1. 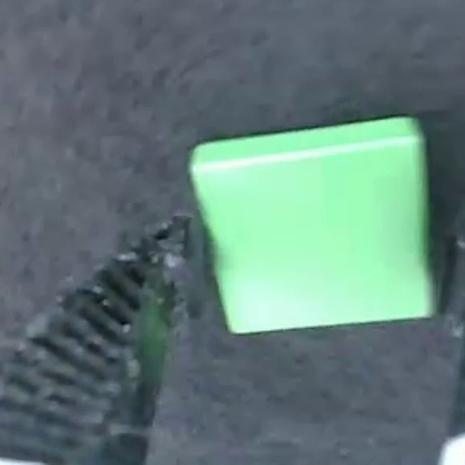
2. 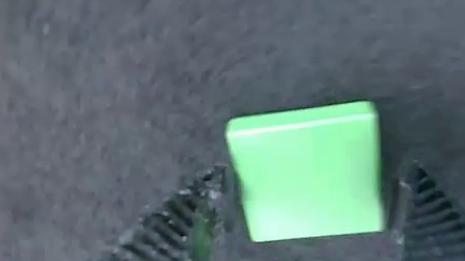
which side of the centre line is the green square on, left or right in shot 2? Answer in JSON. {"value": "right"}
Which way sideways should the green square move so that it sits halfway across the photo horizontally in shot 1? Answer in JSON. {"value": "left"}
